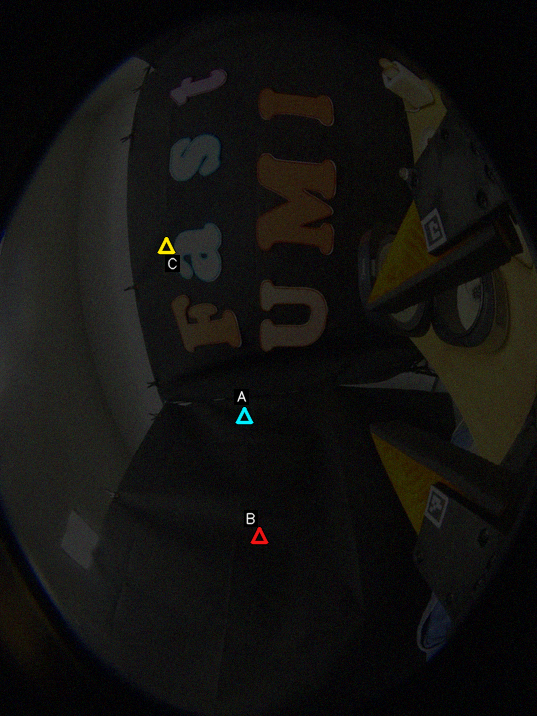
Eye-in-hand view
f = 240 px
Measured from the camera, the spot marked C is 82.7 centimetres away.
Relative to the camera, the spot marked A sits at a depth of 107.9 centimetres.
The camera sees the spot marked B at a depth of 56.1 centimetres.
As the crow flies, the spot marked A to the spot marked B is 58.6 centimetres.
